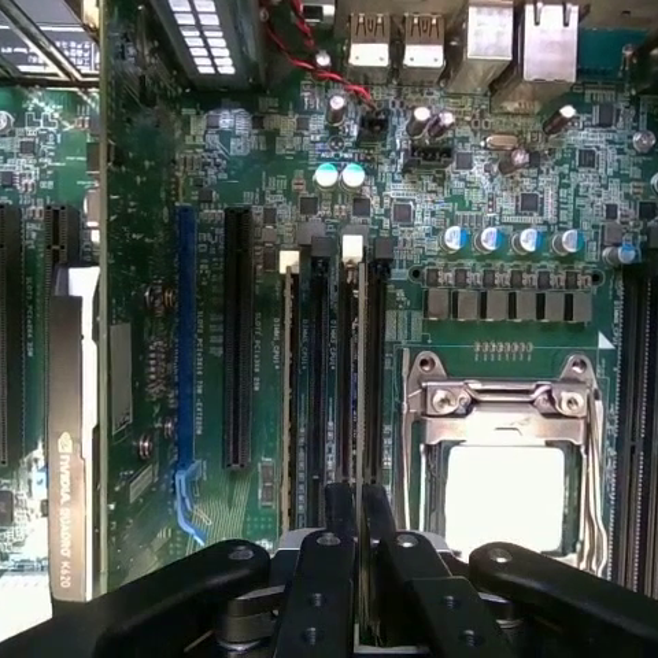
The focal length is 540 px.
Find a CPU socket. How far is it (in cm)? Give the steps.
Location: (501, 453)
Endpoints: (404, 460), (601, 464)
Span in the image = √((601 - 404)² + (464 - 460)²) = 197 px
True span ≈ 7.1 cm
Distance from the camera = focal length · true span / span in the image = 540 · 7.1 / 197 = 19.5 cm
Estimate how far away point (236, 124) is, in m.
0.190
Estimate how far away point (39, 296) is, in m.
0.190
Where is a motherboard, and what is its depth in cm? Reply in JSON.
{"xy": [220, 151], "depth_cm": 19.0}
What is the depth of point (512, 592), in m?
0.094
